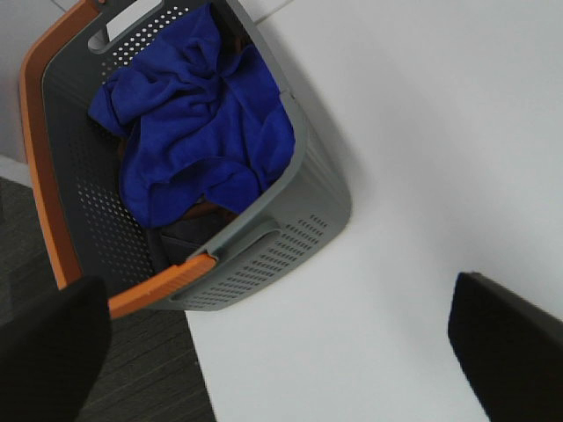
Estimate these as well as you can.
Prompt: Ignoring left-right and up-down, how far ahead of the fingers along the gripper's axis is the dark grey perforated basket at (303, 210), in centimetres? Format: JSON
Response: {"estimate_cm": 25.3}

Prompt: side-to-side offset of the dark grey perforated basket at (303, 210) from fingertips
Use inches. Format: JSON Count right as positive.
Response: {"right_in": 1.0}

